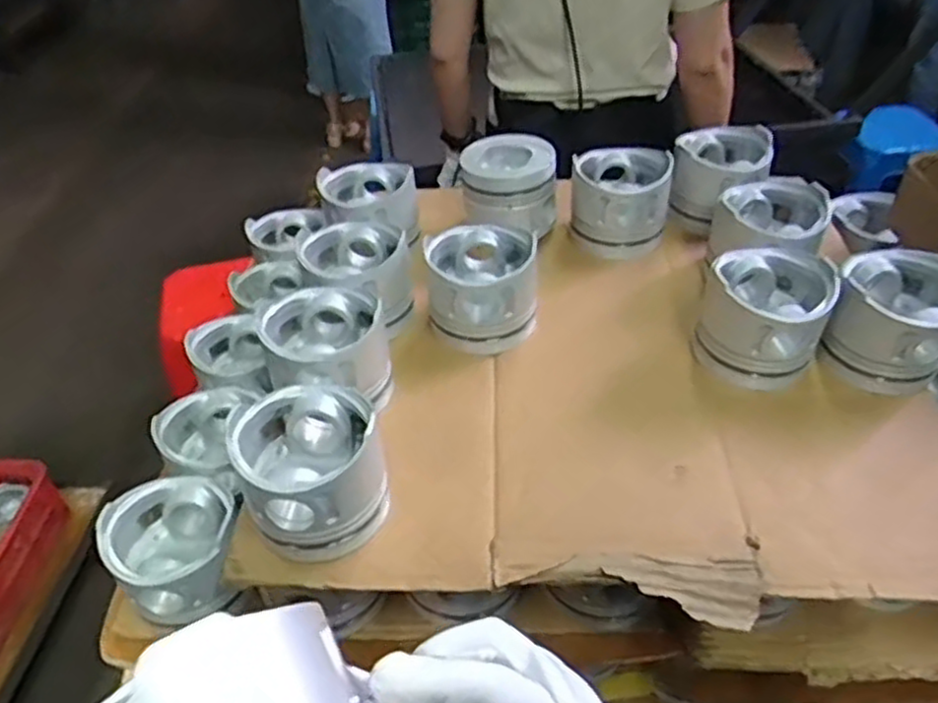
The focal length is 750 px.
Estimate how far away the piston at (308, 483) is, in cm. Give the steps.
Endpoints: (308, 384), (308, 562)
Actual size ≈ 13.2 cm
Size in pixels = 562 - 384 = 178 px
Depth = focal length · actual size / size in pixels = 750 · 13.2 / 178 = 55.6 cm
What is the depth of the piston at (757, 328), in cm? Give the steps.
Endpoints: (698, 310), (833, 309)
Actual size ≈ 12.2 cm
Size in pixels = √((833 - 698)² + (310 - 309)²) = 135 px
Depth = focal length · actual size / size in pixels = 750 · 12.2 / 135 = 67.8 cm
